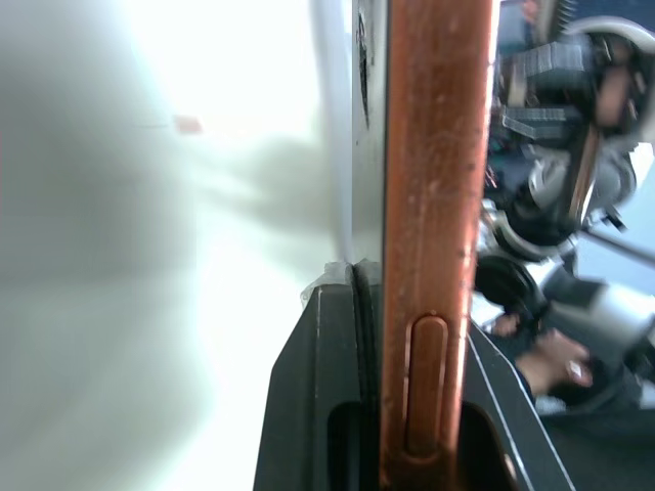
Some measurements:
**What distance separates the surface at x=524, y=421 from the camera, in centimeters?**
about 6.1 centimeters

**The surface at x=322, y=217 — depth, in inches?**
about 8.5 inches

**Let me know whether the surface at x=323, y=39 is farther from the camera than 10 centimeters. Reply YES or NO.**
YES

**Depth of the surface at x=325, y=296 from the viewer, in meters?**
about 0.076 meters

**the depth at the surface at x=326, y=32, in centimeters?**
about 20.6 centimeters

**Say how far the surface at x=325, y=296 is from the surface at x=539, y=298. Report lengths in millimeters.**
about 349 millimeters

